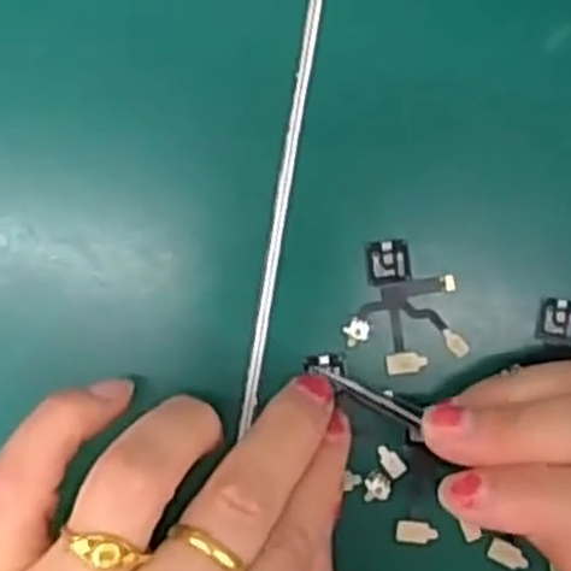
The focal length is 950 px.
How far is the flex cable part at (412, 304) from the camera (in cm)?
25.3
